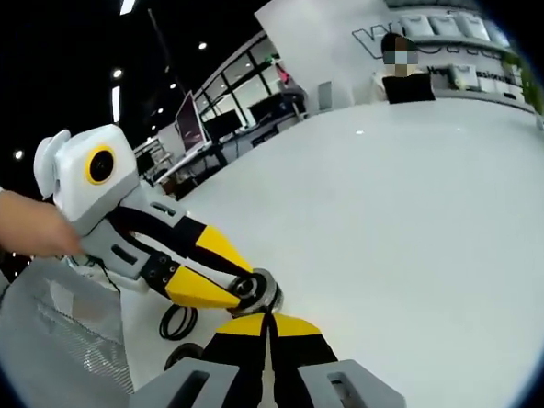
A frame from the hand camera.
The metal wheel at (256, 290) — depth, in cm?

12.2 centimeters.

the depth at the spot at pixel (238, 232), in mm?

245 millimeters.

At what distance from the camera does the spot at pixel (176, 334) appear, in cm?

12.9 centimeters.

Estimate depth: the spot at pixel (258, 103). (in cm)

299.9 centimeters.

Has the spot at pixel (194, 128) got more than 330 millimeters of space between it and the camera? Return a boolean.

True

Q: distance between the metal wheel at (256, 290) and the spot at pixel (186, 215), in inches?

3.4 inches.

